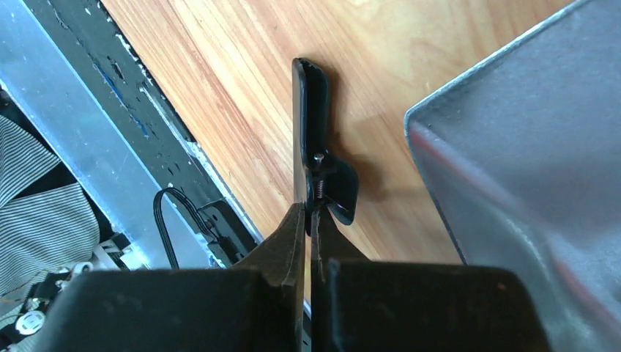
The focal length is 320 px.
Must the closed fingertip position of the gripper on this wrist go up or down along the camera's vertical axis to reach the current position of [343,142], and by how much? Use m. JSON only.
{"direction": "up", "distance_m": 0.032}

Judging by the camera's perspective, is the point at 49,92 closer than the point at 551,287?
No

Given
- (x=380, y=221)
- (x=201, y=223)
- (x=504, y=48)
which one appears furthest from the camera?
(x=201, y=223)

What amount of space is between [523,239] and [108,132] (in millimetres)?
376

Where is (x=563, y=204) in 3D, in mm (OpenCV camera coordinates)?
(72, 8, 88)

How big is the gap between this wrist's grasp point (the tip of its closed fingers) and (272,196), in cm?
5.8

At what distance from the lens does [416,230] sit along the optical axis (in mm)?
143

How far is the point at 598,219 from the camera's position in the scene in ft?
0.281

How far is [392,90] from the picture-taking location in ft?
0.373

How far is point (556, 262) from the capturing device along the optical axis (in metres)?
0.097

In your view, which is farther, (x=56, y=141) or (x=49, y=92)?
(x=56, y=141)

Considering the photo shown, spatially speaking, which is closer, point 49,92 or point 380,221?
point 380,221

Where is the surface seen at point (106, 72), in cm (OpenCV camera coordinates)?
(-16.7, -8.5, 25.8)

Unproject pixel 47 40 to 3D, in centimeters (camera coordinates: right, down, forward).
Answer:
(-24.9, -12.8, 29.9)

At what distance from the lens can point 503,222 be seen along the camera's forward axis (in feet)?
0.315

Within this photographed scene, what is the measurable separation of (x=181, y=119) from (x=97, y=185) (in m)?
0.410

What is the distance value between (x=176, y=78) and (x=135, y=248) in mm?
547

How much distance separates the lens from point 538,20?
0.259 feet

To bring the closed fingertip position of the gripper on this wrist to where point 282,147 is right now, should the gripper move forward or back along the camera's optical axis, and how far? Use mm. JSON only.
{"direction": "forward", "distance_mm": 23}

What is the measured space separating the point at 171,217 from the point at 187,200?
8.6 centimetres

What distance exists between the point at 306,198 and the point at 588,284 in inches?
3.91

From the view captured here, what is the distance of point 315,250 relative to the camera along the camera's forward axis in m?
0.090

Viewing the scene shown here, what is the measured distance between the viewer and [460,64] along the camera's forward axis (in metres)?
0.095

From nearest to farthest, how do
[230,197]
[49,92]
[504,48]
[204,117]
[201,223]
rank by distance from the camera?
[504,48], [204,117], [230,197], [201,223], [49,92]

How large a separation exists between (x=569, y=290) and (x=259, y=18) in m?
0.151

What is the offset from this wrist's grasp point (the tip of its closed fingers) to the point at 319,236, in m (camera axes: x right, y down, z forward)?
(0.010, 0.002, -0.048)

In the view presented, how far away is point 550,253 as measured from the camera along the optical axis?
0.317 ft
